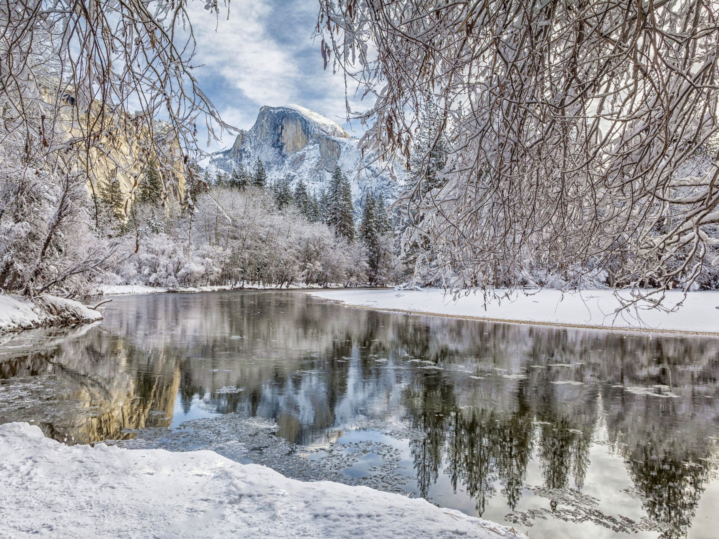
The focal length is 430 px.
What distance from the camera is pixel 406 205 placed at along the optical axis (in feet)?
9.70

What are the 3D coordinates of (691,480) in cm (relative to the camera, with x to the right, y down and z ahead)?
(365, 232, 459)

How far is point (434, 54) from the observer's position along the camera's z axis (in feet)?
7.29

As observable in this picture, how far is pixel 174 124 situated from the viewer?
2191mm

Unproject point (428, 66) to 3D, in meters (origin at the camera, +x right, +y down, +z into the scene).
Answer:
(0.39, -1.13, 2.37)

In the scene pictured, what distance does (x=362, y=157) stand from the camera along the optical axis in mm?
2834

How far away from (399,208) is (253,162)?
51.7 m

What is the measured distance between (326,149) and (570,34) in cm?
261

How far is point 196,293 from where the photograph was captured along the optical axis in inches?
1423

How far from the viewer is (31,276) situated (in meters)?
13.7

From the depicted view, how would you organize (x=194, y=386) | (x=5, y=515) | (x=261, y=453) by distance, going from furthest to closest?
(x=194, y=386) > (x=261, y=453) > (x=5, y=515)

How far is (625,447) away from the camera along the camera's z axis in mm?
5518

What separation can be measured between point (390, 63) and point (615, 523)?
4301 mm

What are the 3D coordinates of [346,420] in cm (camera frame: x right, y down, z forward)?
(-19, 230, 648)

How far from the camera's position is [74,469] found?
3.60 m

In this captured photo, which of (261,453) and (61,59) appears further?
(261,453)

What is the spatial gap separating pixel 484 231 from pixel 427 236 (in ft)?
1.34

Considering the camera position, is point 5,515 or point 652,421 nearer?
point 5,515

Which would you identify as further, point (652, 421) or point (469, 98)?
point (652, 421)

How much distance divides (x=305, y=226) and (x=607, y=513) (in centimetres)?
4757

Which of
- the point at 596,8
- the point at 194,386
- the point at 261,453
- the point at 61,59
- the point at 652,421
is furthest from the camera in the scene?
the point at 194,386

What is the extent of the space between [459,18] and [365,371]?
838 centimetres

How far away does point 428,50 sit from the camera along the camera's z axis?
6.05 feet
